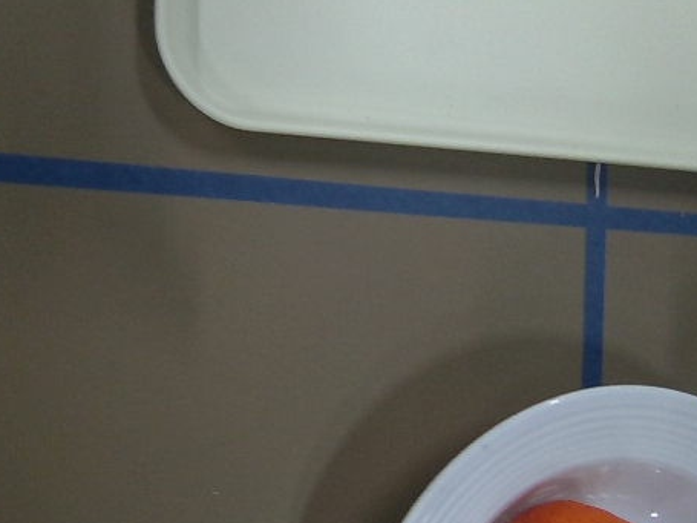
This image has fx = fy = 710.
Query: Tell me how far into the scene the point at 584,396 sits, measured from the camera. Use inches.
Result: 10.7 inches.
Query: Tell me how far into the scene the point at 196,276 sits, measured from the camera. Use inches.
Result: 10.5 inches.
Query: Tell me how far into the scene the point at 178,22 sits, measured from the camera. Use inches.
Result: 10.2 inches.
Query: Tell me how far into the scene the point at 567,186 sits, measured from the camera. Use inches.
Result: 12.2 inches.
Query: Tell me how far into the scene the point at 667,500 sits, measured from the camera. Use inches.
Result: 11.6 inches.
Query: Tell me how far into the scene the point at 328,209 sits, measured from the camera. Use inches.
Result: 11.1 inches.
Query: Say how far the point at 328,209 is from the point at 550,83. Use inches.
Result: 4.4 inches.
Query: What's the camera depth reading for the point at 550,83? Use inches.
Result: 12.1 inches.
